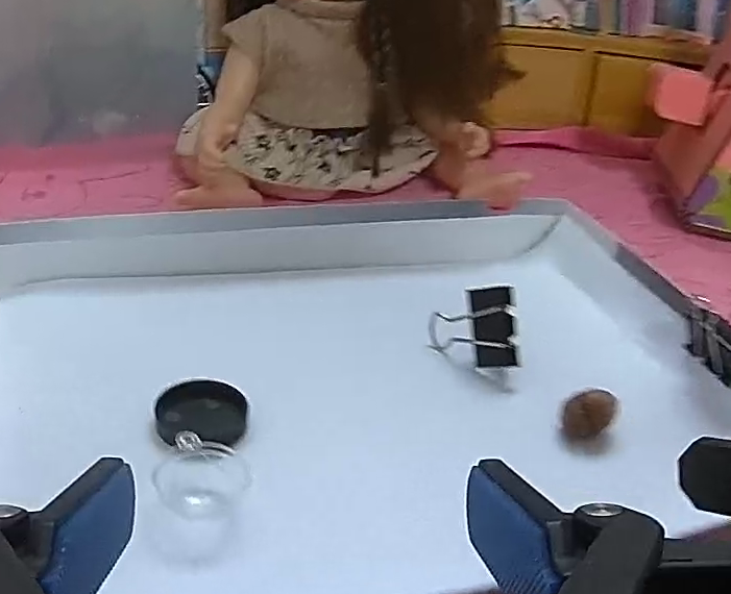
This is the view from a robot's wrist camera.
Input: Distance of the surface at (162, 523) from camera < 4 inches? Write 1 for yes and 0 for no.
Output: 0
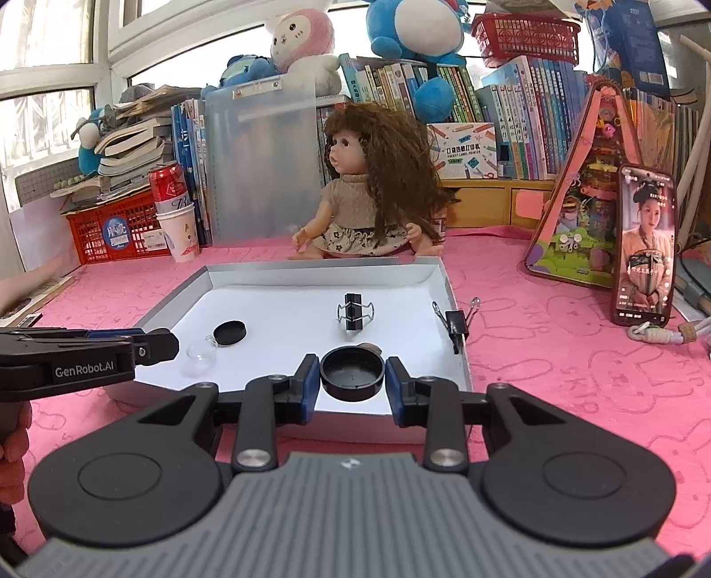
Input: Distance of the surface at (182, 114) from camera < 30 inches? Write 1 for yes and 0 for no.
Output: 1
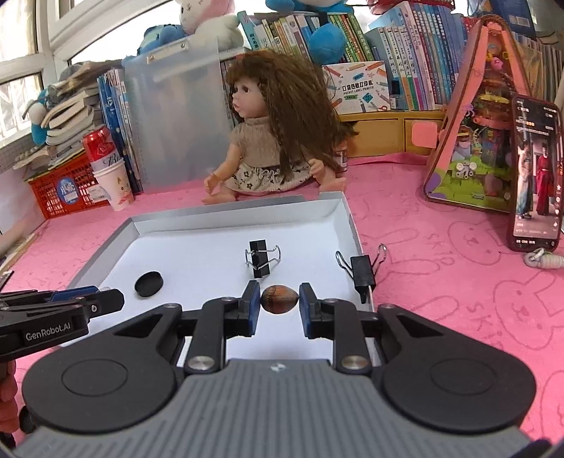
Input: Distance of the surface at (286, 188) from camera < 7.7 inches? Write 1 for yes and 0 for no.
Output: 0
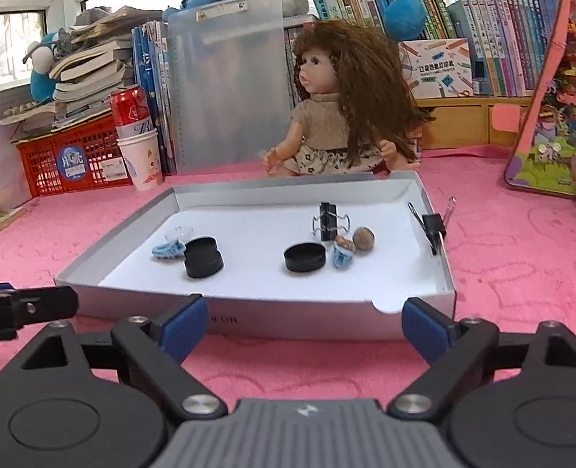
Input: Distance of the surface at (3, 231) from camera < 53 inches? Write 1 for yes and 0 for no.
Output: 1
